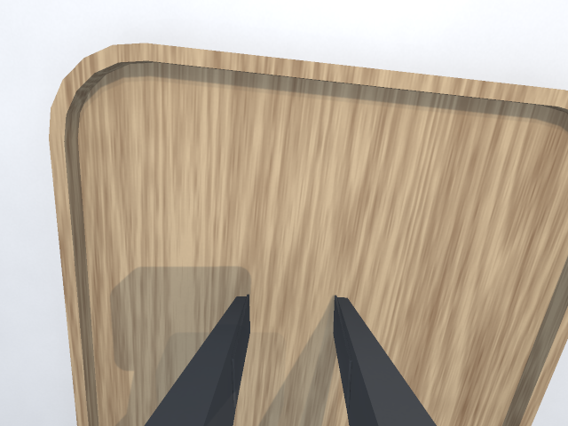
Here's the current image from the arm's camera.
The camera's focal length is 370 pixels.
**How far is the point at (249, 388) located from the tray located at (307, 230) in centimeters? A rough figure will do.**
roughly 7 cm

**depth of the point at (249, 388)
Use centimeters. A rough figure will do.**
About 15 cm.

**Along the viewing direction, how far away is the tray located at (307, 230) in centimeters? A rough figure will do.**
Roughly 12 cm from the viewpoint.

